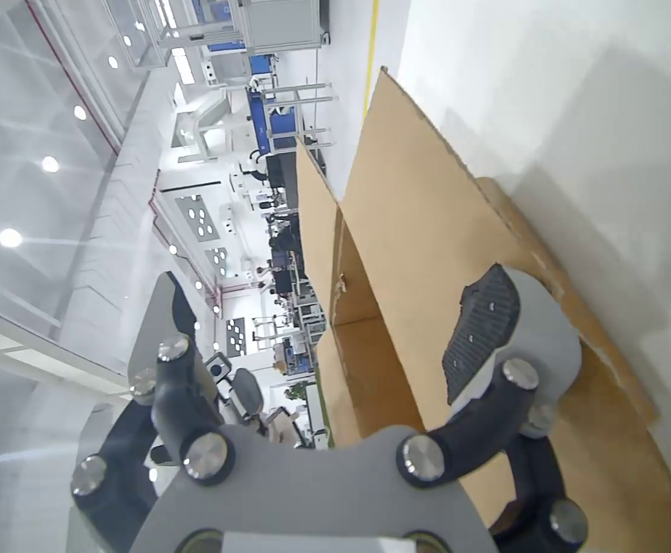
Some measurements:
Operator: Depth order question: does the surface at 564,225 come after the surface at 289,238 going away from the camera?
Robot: No.
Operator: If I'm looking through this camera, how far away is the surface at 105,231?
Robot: 4.42 meters.
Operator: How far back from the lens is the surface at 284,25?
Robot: 2.53 meters.
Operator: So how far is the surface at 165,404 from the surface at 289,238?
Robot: 4.15 meters.
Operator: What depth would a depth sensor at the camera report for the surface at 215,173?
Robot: 6.04 meters.
